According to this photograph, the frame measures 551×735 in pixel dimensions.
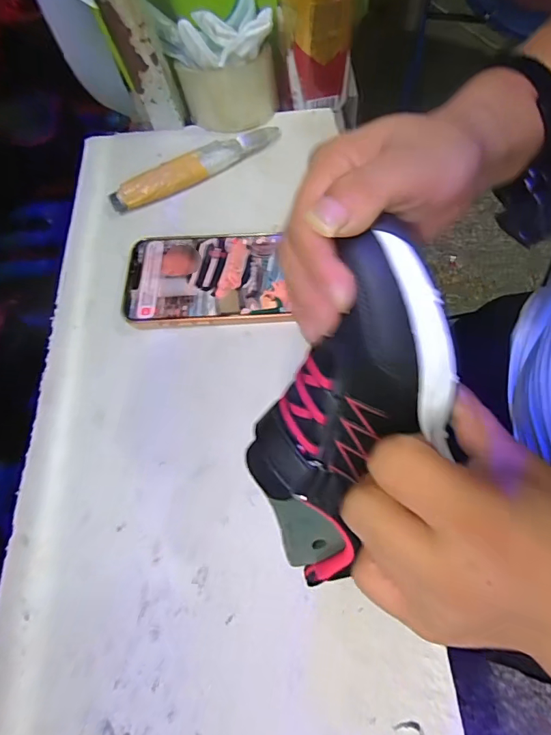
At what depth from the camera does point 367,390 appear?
8.01 inches

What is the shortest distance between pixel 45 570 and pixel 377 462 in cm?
24.4

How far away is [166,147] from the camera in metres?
0.429

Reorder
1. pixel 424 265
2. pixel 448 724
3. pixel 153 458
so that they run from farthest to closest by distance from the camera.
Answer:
1. pixel 153 458
2. pixel 448 724
3. pixel 424 265

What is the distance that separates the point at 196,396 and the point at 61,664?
0.547 feet

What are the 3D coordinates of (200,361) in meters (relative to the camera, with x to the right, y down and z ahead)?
(-0.055, -0.011, 0.351)

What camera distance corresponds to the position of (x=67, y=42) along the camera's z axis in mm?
412

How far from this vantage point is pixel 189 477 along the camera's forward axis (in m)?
0.328

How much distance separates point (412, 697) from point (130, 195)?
0.417m

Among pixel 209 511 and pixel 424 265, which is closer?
pixel 424 265

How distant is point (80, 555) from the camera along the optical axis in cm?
32.4

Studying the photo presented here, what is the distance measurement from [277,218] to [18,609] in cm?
32.9

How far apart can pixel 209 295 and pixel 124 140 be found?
216 millimetres

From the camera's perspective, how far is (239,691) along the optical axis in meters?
0.291

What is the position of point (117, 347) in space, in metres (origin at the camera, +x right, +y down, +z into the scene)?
(-0.121, -0.022, 0.364)

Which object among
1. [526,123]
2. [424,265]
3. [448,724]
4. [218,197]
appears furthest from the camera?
[218,197]

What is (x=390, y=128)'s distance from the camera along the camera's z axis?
183 millimetres

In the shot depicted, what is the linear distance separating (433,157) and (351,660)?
0.281m

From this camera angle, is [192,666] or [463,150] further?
[192,666]

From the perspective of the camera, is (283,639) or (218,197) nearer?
(283,639)

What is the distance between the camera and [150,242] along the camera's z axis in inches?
14.72

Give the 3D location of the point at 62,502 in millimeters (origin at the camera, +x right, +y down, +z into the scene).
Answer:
(-139, 83, 335)

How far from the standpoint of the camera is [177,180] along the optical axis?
39.4 cm
